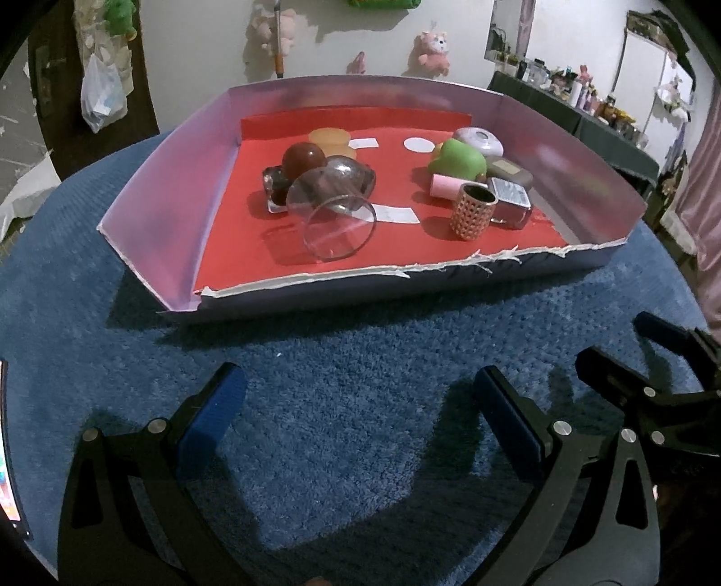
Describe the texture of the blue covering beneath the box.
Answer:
It has a soft, woven look with small raised bumps.
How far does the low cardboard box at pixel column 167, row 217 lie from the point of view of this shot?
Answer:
11.5 centimetres
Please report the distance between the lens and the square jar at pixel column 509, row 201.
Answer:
16.4 centimetres
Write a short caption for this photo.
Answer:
Black gripper jaws reach toward a shallow box of small household items.
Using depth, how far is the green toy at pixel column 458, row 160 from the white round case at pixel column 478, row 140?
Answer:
7.5 centimetres
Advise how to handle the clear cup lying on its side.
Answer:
Grip gently and stop it rolling.
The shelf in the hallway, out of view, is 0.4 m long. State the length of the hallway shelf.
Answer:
The hallway shelf is 0.4 m long.
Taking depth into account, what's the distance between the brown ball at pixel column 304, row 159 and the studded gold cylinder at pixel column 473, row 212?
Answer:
10.3 centimetres
